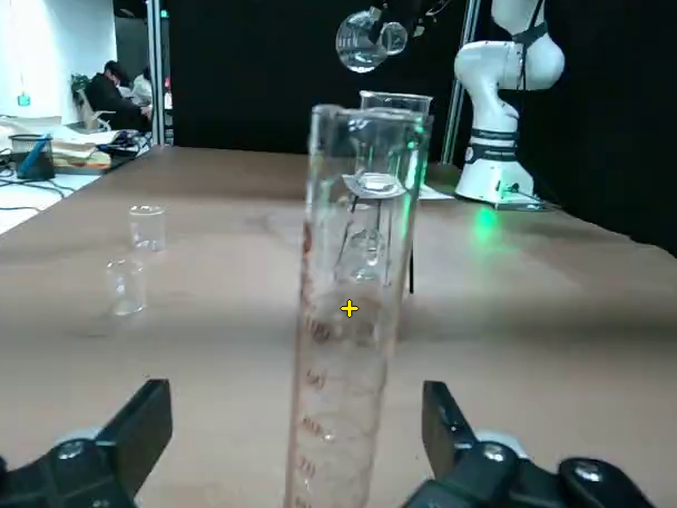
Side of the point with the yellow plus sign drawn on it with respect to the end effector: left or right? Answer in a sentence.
For the point with the yellow plus sign drawn on it, it's right.
